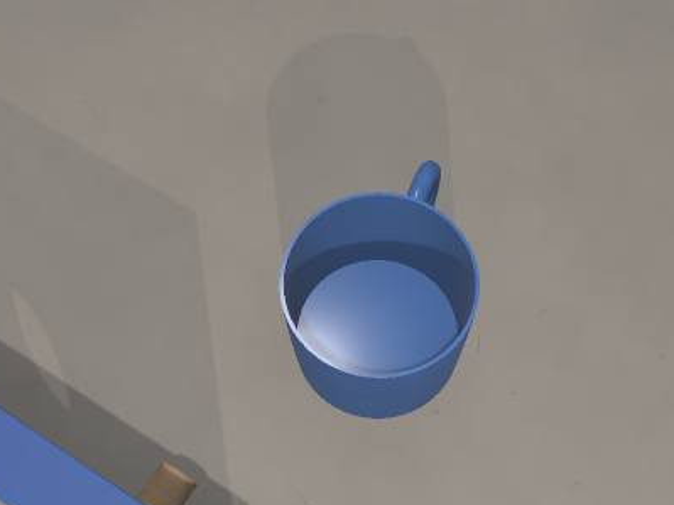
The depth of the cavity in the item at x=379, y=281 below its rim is 69 mm.
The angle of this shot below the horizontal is 66°.
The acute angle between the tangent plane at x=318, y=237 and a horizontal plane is 89°.
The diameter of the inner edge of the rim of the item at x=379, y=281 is 82 mm.
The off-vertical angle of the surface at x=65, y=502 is 90°.
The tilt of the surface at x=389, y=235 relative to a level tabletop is 88°.
